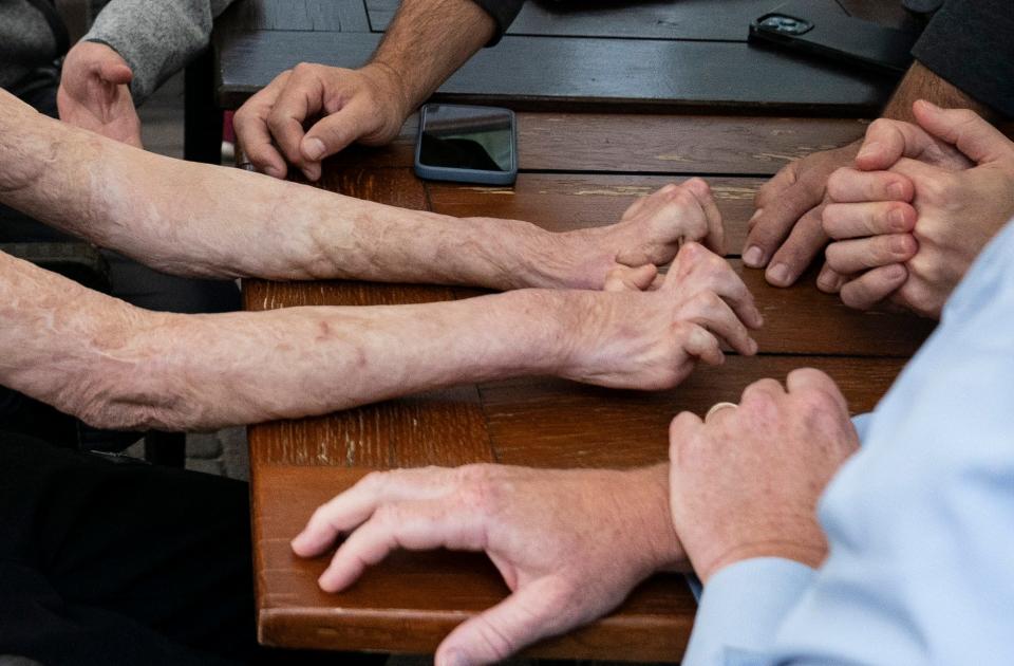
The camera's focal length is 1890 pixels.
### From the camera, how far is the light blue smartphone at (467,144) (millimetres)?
1421

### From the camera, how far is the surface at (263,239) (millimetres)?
1285

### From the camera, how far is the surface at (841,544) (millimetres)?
880

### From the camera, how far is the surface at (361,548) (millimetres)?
1023

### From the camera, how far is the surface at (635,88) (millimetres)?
1529

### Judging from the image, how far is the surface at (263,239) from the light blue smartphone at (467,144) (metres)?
0.207

